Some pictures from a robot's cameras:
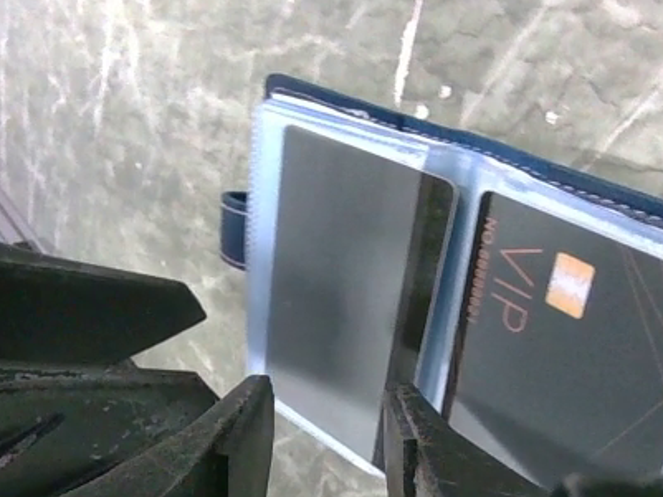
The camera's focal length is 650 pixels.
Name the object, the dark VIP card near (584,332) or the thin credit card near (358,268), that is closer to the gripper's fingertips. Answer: the thin credit card
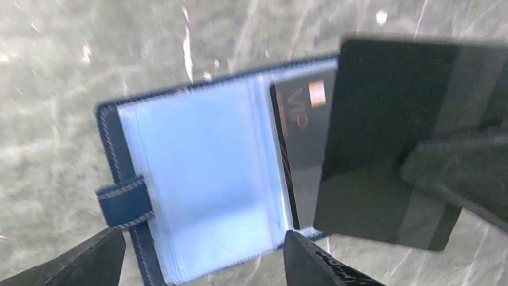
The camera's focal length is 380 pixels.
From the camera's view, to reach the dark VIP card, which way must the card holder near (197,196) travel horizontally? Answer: right
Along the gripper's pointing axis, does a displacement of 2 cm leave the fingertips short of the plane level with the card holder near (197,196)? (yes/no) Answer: yes
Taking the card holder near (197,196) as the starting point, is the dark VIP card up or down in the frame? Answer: up
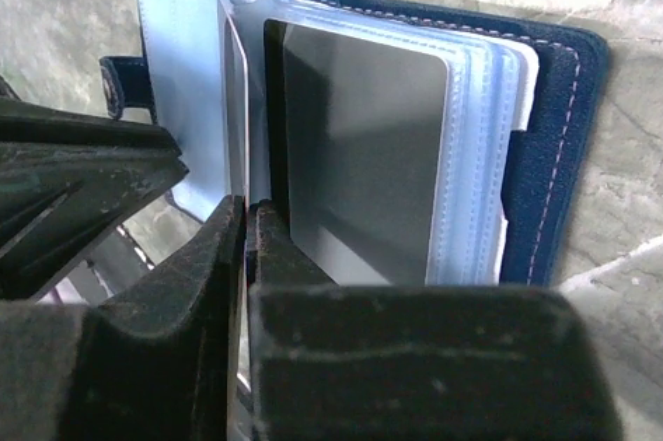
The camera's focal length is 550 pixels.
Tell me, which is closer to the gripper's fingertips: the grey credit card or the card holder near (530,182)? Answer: the grey credit card
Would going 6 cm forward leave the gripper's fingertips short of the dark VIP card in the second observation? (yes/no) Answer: yes
